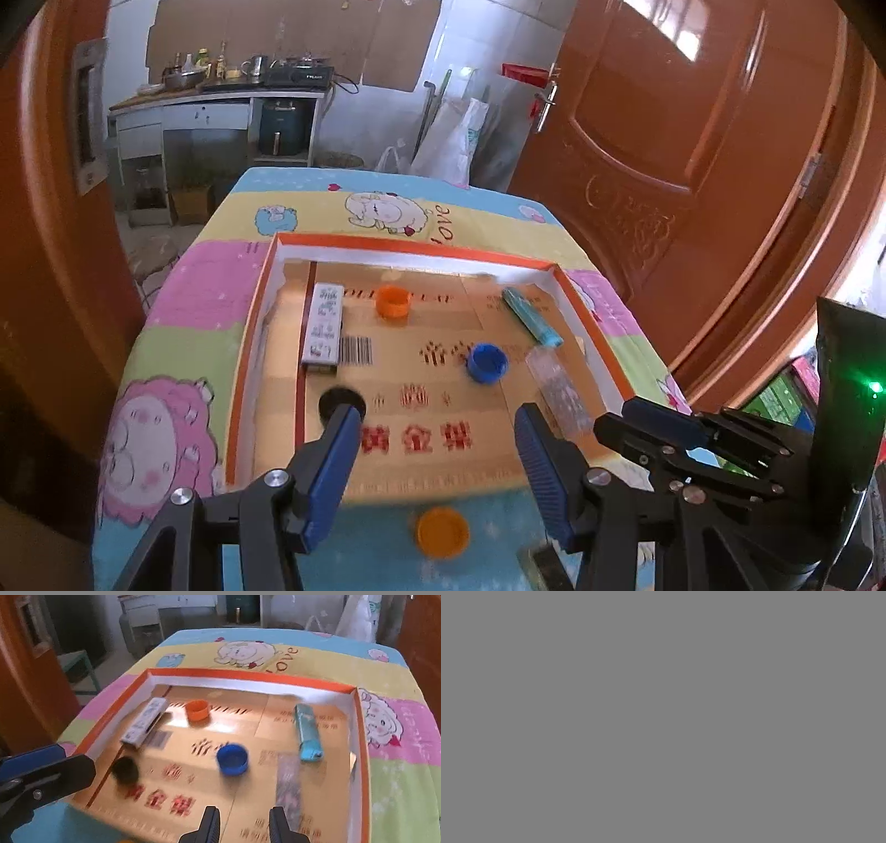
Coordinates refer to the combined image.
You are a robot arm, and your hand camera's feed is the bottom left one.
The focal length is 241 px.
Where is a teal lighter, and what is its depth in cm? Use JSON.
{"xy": [307, 732], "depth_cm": 23.8}
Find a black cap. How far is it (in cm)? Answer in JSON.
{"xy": [125, 770], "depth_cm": 22.6}
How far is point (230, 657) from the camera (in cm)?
39.6
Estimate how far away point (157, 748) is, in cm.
25.5
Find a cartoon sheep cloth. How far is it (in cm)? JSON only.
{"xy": [414, 796], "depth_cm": 19.9}
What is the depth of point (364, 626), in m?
1.124
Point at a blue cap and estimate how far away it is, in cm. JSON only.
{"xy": [232, 760], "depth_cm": 22.6}
